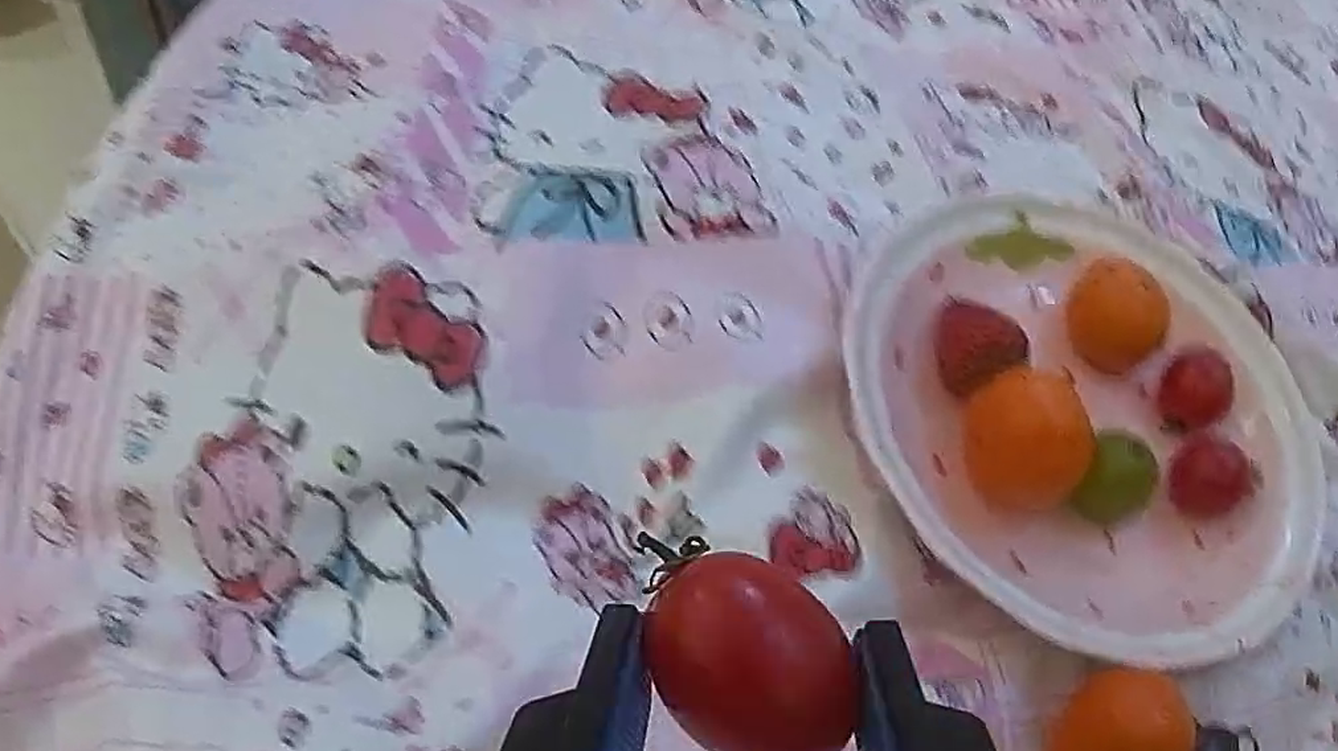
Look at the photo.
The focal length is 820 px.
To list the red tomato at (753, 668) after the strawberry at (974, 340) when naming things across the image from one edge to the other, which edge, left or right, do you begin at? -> right
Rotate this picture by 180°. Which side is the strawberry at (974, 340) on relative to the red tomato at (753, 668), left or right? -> left
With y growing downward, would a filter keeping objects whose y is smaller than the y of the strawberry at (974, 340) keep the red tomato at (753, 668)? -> no
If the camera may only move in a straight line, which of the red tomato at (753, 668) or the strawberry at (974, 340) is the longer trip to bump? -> the strawberry
